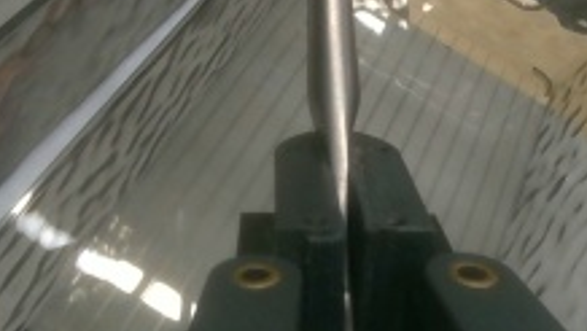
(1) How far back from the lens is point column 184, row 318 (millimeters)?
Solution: Maybe 217mm.
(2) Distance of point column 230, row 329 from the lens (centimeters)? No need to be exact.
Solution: Close to 6cm.
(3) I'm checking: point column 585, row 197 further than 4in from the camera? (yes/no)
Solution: Yes
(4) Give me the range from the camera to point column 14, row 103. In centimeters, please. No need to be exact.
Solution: 19cm.
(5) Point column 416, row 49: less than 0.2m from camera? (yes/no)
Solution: No
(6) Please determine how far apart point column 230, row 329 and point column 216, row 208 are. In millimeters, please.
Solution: 179mm or so.
